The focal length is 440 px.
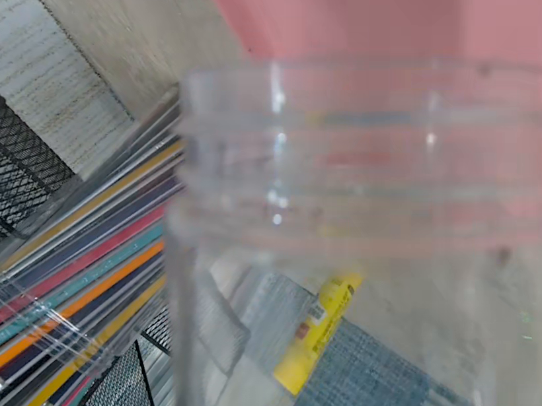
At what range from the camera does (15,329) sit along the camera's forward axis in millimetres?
234

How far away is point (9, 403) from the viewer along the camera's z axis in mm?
228

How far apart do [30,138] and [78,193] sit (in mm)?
54

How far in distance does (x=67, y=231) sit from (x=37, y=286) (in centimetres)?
2.7

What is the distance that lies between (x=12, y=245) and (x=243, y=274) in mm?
229

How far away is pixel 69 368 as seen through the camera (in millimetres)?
238

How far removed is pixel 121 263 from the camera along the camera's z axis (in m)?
0.250

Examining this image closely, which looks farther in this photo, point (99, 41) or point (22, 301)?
point (99, 41)

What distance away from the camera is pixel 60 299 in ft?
0.789

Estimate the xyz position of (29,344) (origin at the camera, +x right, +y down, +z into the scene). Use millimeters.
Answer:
(-106, 61, 233)

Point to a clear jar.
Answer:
(374, 226)

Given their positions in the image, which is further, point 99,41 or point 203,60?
point 99,41

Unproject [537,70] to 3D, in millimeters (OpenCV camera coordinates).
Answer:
(72, -34, 108)

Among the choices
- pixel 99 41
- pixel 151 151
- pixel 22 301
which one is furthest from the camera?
pixel 99 41

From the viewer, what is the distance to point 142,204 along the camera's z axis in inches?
10.11

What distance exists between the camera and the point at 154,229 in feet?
0.840

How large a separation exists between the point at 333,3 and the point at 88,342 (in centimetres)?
19.0

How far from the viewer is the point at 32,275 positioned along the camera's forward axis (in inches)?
9.54
